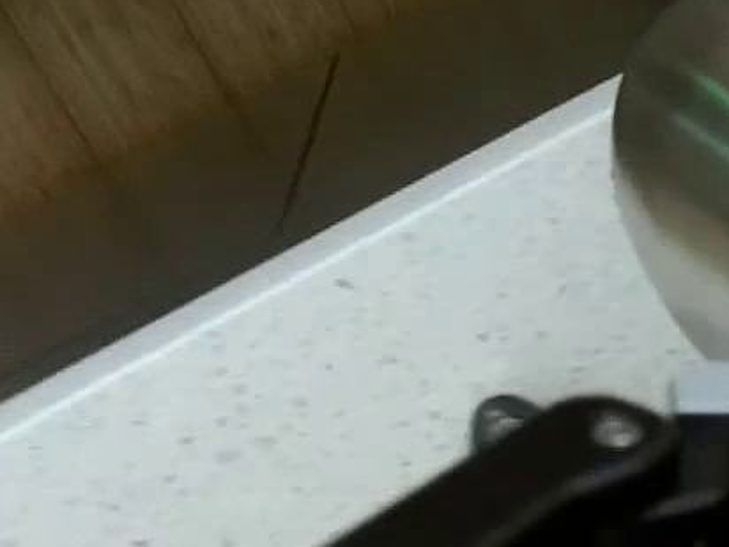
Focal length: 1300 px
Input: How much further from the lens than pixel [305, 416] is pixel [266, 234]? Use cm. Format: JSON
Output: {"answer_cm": 16.3}
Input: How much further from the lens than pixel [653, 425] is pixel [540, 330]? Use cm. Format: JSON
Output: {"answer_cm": 23.8}
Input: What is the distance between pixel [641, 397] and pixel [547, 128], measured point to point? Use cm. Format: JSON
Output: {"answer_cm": 8.1}
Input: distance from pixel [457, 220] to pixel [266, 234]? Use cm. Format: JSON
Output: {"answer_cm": 19.0}
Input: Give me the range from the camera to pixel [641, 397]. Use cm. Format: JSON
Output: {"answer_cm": 36.3}
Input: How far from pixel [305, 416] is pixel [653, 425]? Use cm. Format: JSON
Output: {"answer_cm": 25.1}
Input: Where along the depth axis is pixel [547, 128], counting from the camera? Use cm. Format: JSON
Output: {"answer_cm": 35.2}
